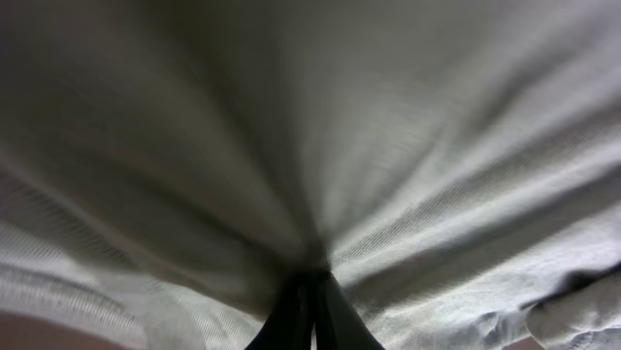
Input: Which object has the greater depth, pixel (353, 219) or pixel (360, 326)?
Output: pixel (353, 219)
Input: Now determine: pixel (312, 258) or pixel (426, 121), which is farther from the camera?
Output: pixel (312, 258)
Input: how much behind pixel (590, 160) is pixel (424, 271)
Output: about 2.8 cm
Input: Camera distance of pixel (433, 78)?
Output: about 6.1 cm
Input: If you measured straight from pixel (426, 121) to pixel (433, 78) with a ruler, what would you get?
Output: about 1.1 cm
